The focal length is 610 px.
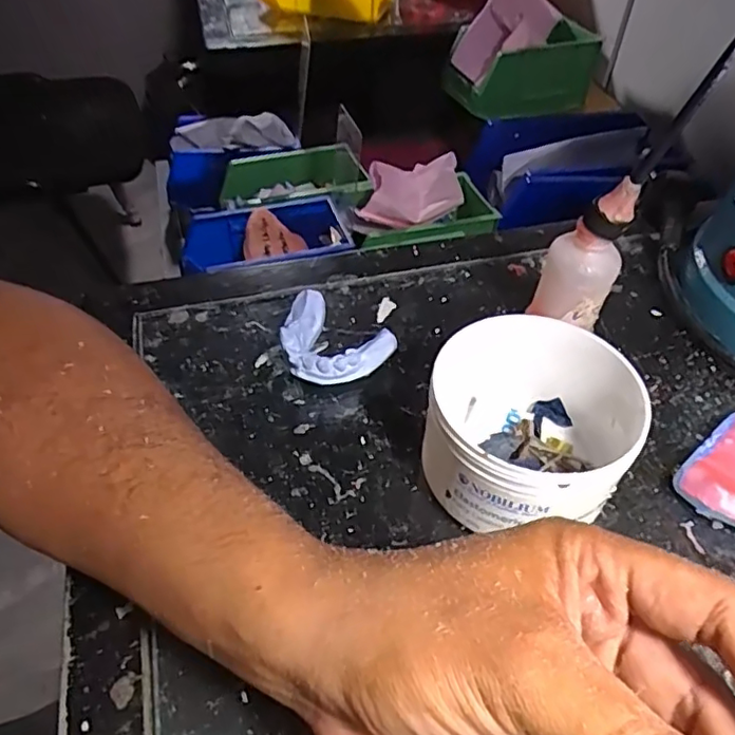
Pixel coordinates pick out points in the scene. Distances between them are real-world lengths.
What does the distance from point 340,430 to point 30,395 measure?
0.14 metres

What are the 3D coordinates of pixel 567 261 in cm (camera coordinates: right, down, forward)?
(10.2, -5.4, 31.2)

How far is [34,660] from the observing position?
1.01 metres

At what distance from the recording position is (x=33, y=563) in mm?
1119

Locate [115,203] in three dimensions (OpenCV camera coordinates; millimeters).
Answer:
(-782, -510, 1904)

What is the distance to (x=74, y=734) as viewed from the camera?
22.5 cm

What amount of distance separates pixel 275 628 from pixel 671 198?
15.43 inches

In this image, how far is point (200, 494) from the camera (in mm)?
208

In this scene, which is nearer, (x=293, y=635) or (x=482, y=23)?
(x=293, y=635)

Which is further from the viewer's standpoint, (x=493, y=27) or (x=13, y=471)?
(x=493, y=27)

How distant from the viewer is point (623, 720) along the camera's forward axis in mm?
138

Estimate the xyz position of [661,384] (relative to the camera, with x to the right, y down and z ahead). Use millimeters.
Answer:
(167, 10, 348)

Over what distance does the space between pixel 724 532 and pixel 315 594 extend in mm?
213

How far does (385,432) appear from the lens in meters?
0.32

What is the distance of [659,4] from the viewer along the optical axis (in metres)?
0.75

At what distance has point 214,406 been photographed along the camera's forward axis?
13.12 inches

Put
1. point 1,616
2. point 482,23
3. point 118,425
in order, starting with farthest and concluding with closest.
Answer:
1. point 1,616
2. point 482,23
3. point 118,425

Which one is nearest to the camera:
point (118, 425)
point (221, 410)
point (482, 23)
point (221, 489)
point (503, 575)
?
point (503, 575)

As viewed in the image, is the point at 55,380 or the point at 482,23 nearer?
the point at 55,380

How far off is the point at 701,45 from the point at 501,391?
71.7 centimetres

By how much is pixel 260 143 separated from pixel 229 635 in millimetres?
686

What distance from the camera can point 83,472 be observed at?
0.725 ft

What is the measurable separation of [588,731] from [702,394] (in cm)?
25.8
